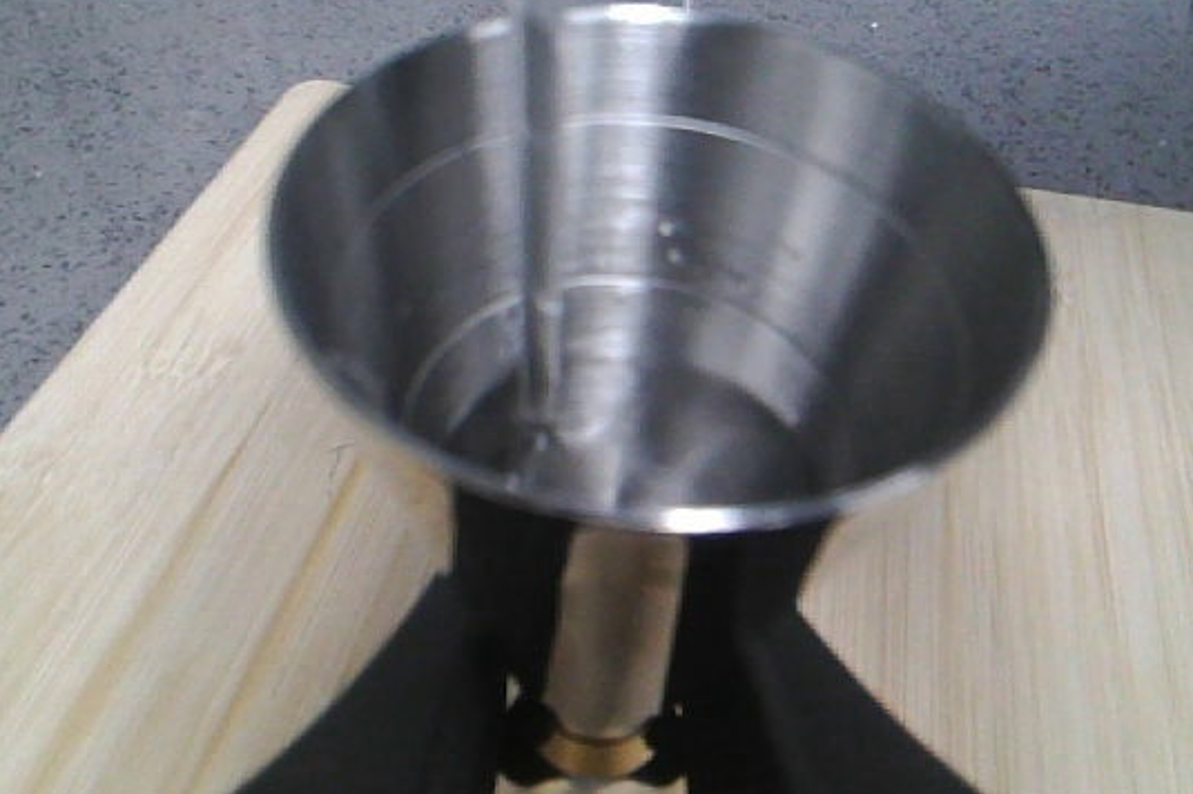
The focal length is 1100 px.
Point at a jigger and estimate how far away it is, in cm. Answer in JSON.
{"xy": [661, 266], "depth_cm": 9.4}
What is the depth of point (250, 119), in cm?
33.8
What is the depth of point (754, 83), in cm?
8.4
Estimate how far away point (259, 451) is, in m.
0.22
